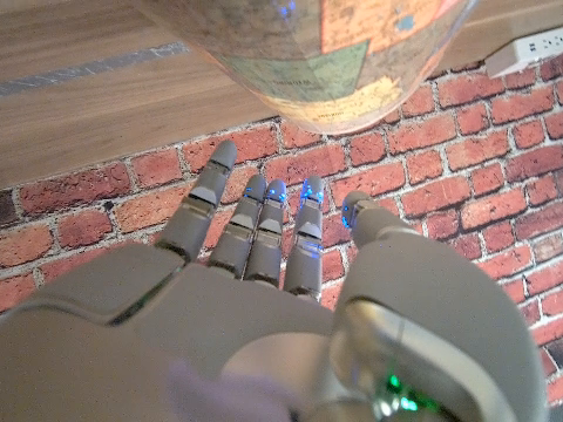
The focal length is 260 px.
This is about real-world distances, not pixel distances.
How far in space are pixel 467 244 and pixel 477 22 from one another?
42.0 cm

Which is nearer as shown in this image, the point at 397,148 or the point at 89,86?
the point at 89,86

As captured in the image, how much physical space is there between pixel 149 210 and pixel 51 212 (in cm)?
16.6

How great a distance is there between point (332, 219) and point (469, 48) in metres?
0.41

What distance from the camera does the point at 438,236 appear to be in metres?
0.60

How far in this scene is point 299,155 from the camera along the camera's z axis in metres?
0.55

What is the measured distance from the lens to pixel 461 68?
616 millimetres

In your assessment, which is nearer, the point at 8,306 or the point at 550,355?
the point at 8,306

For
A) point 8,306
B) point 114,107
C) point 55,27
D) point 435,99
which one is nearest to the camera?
point 55,27

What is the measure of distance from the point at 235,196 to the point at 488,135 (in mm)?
616

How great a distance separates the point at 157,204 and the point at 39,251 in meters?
0.21

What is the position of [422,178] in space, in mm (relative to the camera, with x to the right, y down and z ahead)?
(324, -67, 594)

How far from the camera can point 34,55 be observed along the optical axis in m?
0.22

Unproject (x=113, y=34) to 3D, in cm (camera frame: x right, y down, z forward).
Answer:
(-14.1, -13.7, 22.7)

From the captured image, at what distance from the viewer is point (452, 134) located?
1.997 ft

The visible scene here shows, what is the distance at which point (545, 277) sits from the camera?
25.45 inches

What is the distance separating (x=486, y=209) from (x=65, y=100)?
80.5 centimetres

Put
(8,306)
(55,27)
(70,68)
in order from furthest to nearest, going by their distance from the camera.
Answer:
(8,306), (70,68), (55,27)

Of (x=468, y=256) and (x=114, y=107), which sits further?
(x=468, y=256)

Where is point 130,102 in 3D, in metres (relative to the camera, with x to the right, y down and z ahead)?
(-0.187, -0.124, 0.332)

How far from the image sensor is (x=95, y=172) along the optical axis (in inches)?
19.35

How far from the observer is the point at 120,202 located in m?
0.50

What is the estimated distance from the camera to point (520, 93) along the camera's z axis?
2.106 ft
